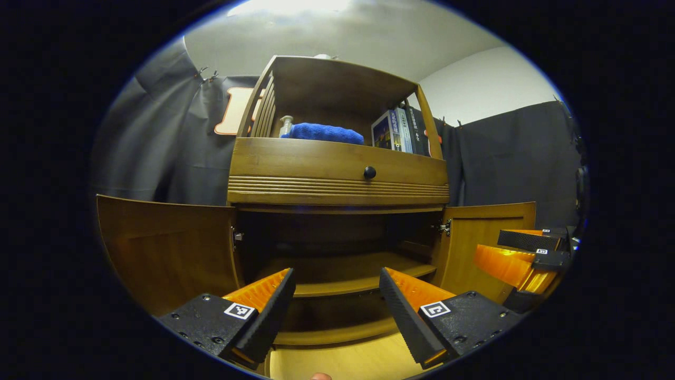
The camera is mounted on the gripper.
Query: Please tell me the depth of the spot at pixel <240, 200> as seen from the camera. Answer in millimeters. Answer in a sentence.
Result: The depth is 257 mm.
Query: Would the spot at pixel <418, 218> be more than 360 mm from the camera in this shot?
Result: Yes
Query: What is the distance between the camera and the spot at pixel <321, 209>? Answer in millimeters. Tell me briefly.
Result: Roughly 302 mm from the viewpoint.
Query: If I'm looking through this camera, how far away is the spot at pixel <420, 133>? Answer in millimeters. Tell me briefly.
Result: Roughly 494 mm.
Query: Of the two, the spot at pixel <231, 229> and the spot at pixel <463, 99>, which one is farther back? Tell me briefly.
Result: Looks like the spot at pixel <463, 99>.
